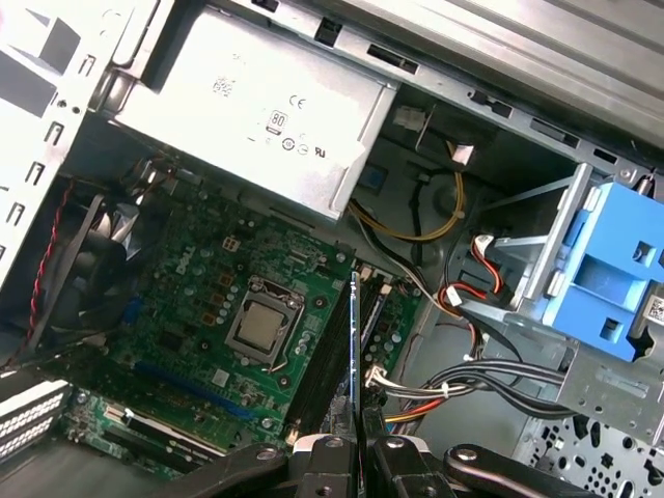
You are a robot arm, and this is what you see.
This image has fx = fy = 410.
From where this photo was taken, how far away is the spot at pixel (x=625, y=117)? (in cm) ~19.9 centimeters.
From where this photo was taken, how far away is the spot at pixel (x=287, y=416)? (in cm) ~35.0 centimeters.
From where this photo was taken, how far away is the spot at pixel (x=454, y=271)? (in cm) ~36.5 centimeters.
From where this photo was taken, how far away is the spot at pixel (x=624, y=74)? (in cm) ~19.8 centimeters.
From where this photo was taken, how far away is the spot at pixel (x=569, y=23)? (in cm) ~19.7 centimeters.
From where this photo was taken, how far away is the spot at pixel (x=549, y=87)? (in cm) ~19.9 centimeters.
